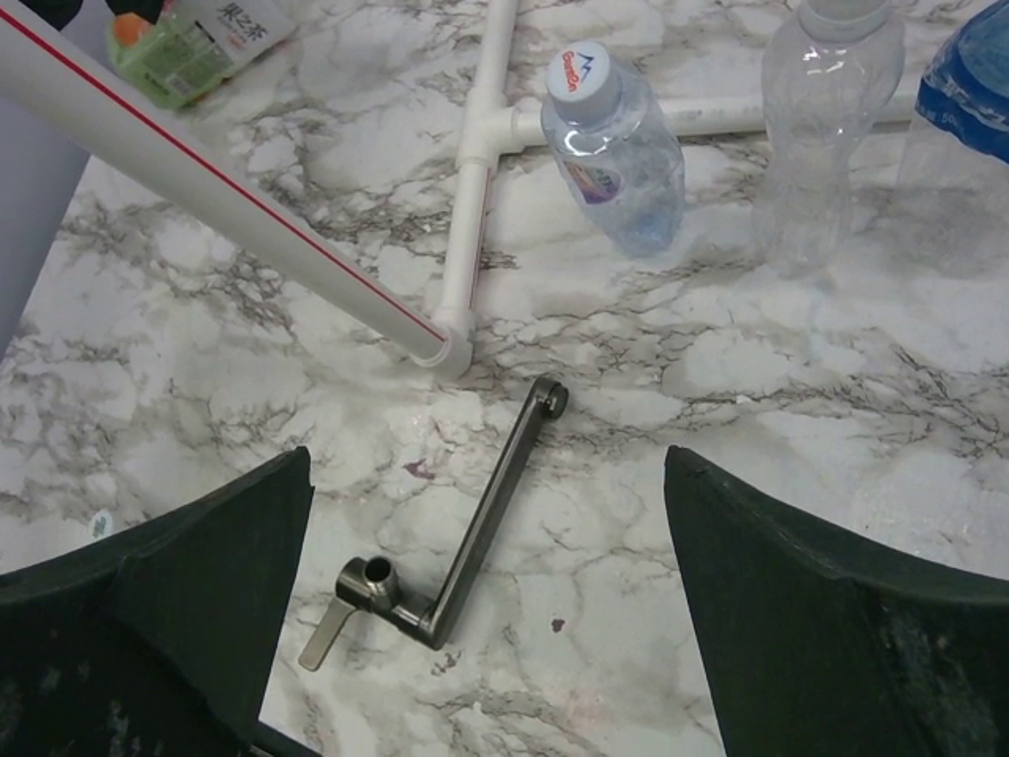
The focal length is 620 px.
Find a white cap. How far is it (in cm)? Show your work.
Location: (584, 79)
Endpoints: (567, 48), (598, 118)
Size in pixels = sqrt((598 - 567)^2 + (118 - 48)^2) = 77 px
Actual size: about 3.5 cm
Distance from the camera = focal length * actual size / size in pixels = 620 * 3.5 / 77 = 28.2 cm
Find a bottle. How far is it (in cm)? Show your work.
Location: (615, 149)
Endpoints: (562, 175), (665, 123)
Size in pixels = sqrt((665 - 562)^2 + (175 - 123)^2) = 115 px
Actual size: about 5.8 cm
Distance from the camera = focal length * actual size / size in pixels = 620 * 5.8 / 115 = 31.3 cm
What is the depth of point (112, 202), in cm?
65.7
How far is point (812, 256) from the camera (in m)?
0.378
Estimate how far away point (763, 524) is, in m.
0.094
